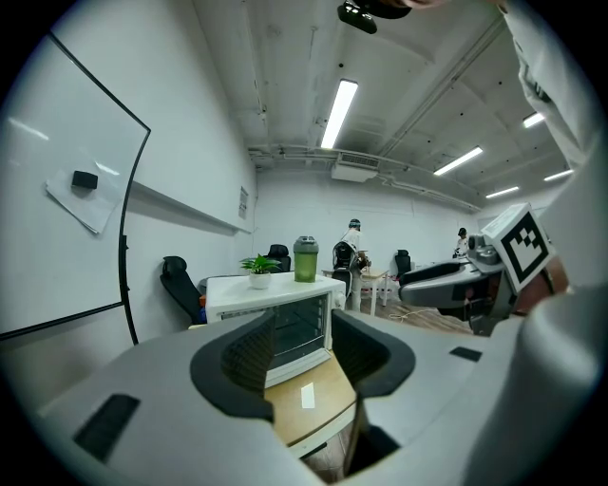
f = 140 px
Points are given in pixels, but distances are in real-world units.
As the crow flies, point (324, 233) to point (295, 242) is 3.01 m.
Between point (352, 147) and point (188, 285), the lens is nearest to point (188, 285).
The camera sees point (353, 130) at a depth of 2.34 m.
Point (295, 242) sits 0.47 m from the camera.
Judging by eye, point (340, 254) is 1.92 m from the camera.
Looking through the camera, point (324, 233) is about 3.43 m away.
distance from point (188, 285) to point (352, 147) is roughly 3.86 m
